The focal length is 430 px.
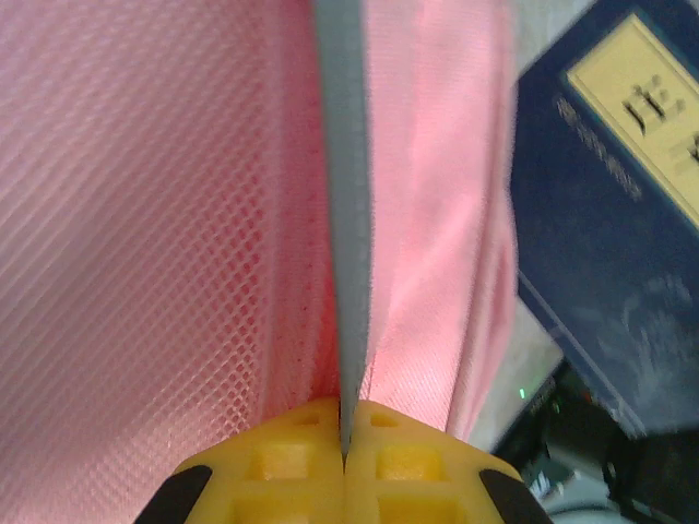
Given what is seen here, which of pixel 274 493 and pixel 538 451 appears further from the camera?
pixel 538 451

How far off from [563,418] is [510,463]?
62 millimetres

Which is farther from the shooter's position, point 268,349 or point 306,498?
point 268,349

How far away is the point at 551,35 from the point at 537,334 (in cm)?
24.7

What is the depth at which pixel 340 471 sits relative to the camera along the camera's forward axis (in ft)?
0.207

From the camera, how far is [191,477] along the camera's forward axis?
0.061 metres

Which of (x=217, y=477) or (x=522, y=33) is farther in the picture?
(x=522, y=33)

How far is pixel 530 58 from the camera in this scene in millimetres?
319

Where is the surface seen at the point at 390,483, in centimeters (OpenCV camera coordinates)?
(0.7, 3.1, 6.1)

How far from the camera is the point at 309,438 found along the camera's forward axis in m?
0.073

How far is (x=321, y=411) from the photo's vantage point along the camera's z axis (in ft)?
0.275

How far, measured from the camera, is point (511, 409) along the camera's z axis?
1.237 feet

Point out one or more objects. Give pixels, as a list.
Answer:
- held book (612, 218)
- thin grey strip (345, 197)

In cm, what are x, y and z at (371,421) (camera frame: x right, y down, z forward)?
(0.6, 3.0, 8.1)

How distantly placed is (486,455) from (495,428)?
33.5cm

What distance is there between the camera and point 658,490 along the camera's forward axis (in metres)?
0.301

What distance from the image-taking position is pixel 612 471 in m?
0.334

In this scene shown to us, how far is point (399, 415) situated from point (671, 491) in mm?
331
